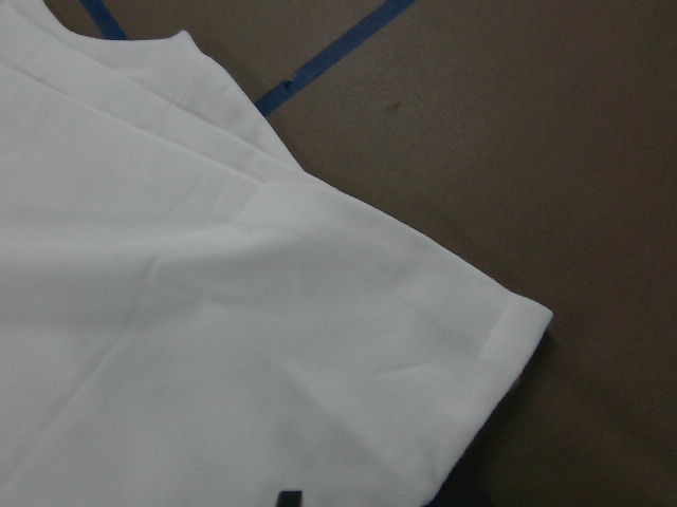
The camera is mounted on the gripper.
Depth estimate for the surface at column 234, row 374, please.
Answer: around 18 cm
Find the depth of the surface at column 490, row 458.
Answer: around 15 cm
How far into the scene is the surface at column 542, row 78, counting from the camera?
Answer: around 19 cm
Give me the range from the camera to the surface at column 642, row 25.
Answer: around 19 cm
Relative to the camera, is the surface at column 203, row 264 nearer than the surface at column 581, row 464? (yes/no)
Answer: no
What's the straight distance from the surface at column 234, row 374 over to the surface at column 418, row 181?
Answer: around 10 cm
